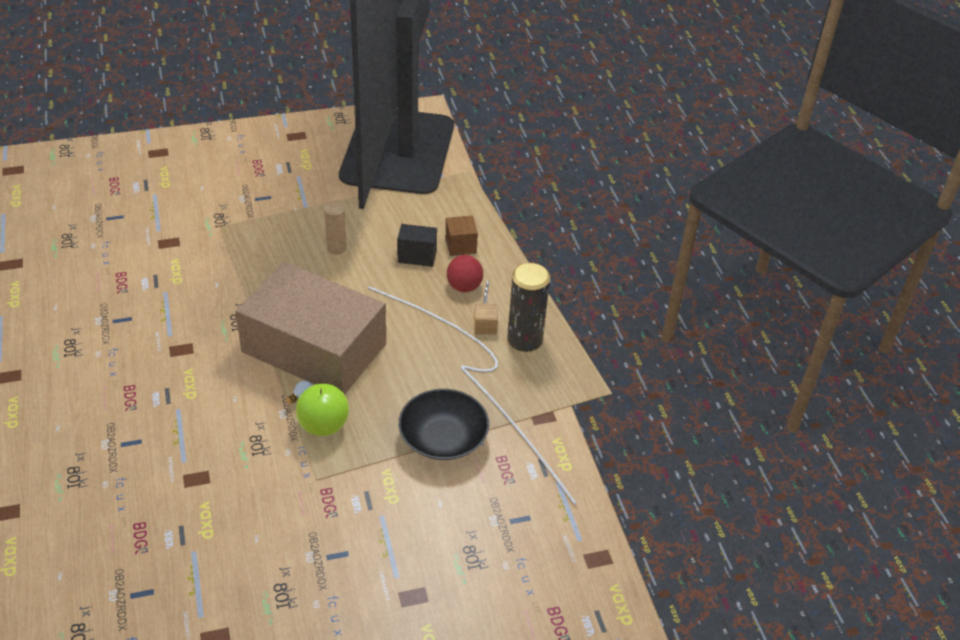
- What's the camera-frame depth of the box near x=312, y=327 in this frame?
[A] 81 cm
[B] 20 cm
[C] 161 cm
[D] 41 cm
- C
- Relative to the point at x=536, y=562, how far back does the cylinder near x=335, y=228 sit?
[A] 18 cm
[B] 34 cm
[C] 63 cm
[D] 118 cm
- B
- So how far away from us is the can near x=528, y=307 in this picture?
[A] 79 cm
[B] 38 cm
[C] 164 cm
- C
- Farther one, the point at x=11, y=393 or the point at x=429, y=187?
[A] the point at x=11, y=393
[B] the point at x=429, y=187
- B
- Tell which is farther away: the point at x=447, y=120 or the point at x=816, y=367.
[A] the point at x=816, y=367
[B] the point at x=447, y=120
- A
